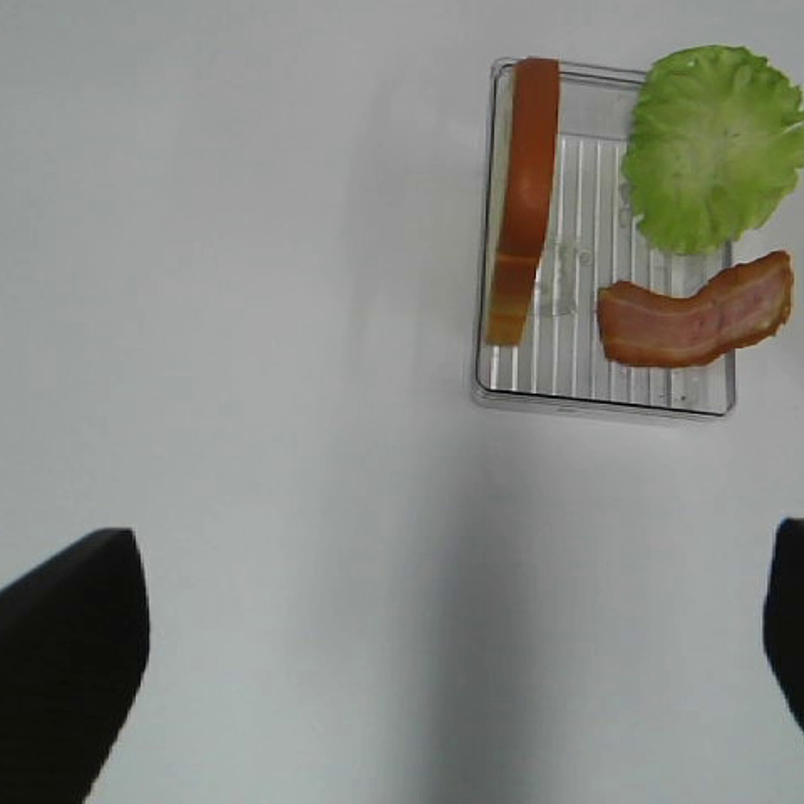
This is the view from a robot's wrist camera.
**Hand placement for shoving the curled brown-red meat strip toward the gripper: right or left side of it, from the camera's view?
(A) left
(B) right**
B

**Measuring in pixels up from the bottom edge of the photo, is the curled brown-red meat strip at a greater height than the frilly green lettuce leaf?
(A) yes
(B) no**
B

